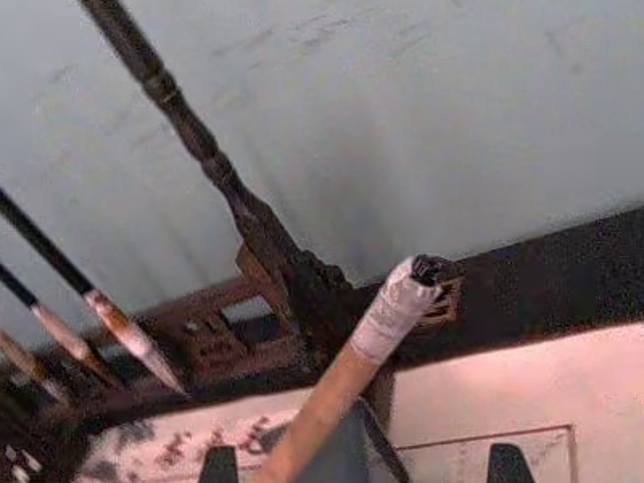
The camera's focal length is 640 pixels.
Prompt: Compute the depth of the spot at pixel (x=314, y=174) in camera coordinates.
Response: Roughly 40.6cm.

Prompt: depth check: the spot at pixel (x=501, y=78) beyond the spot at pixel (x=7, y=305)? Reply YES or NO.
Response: NO.

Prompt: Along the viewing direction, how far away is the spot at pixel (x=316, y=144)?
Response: Roughly 39.2cm.

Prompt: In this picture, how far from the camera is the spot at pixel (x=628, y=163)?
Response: Roughly 35.3cm.

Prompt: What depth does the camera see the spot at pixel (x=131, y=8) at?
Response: Roughly 36.3cm.

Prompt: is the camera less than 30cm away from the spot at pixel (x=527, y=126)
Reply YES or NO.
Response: NO.

